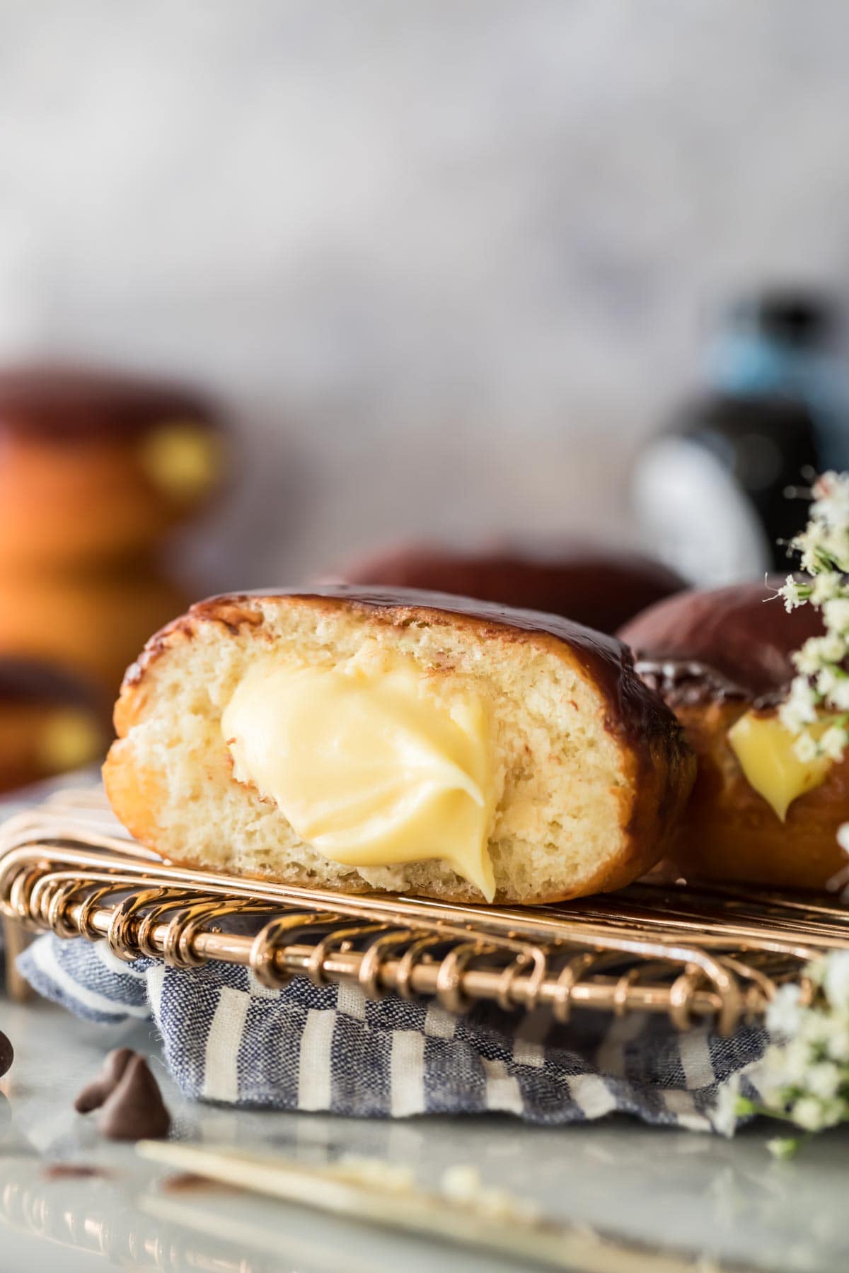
camera depth of the point at column 133, row 895:
29.5 cm
depth reading for the boston cream donut seen at column 399, row 749:
30.0 cm
the point at column 291, row 908 camera depth:
29.3 cm
